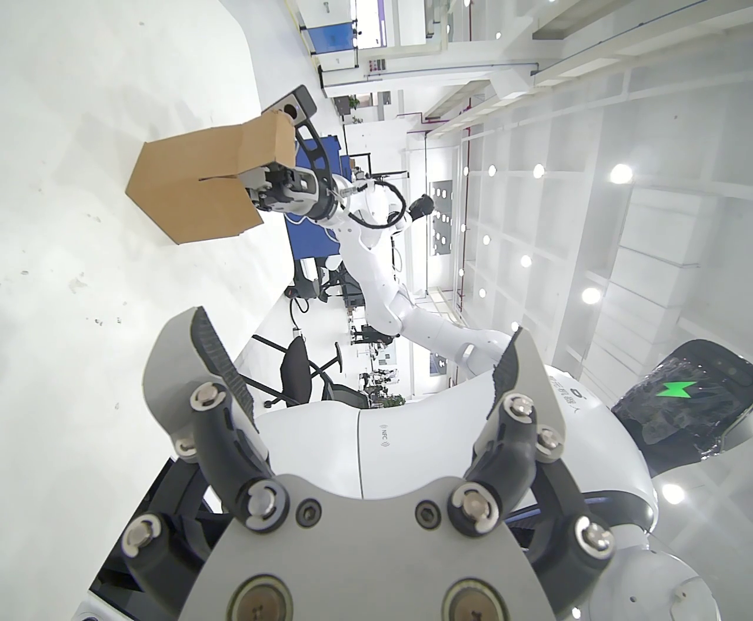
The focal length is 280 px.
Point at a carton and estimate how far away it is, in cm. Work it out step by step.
Position in the image: (188, 189)
Endpoints: (202, 130), (228, 236)
Span in pixels = sqrt((228 - 202)**2 + (236 - 130)**2) = 109 px
Physical span ~ 11.2 cm
Distance = focal length * physical span / span in pixels = 280 * 11.2 / 109 = 28.8 cm
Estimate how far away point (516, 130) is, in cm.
481.8
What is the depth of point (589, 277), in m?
3.985
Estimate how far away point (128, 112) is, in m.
0.272
